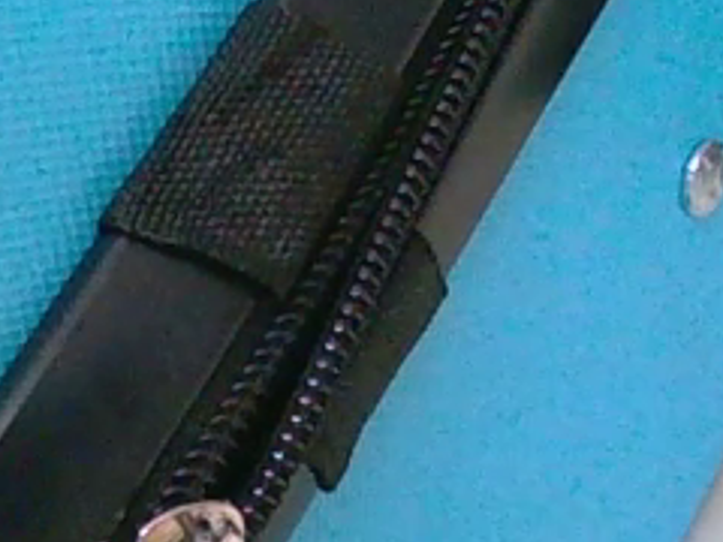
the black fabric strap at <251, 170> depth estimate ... 9.6 centimetres
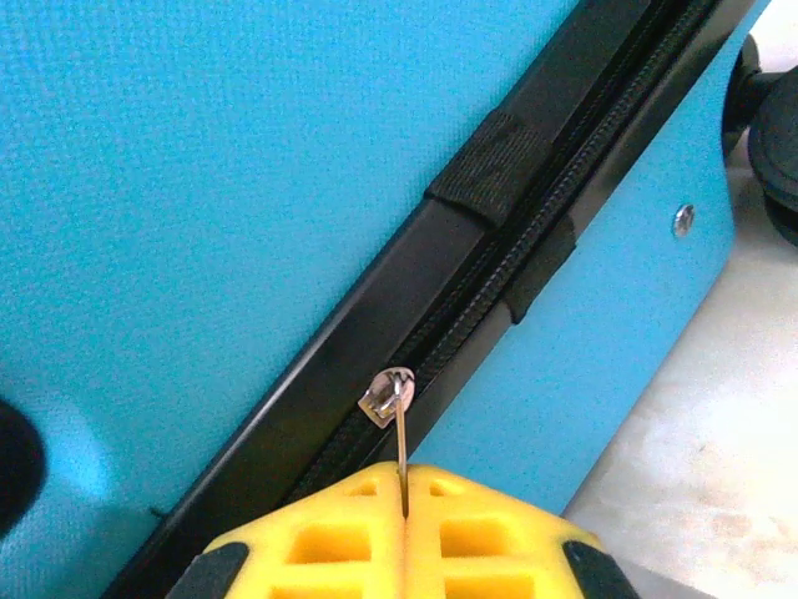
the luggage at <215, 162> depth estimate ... 7.4 centimetres
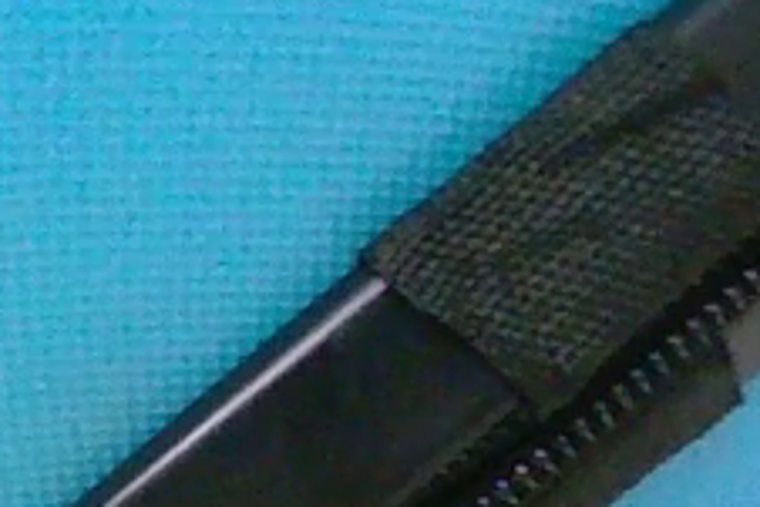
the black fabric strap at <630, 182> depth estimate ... 8.6 centimetres
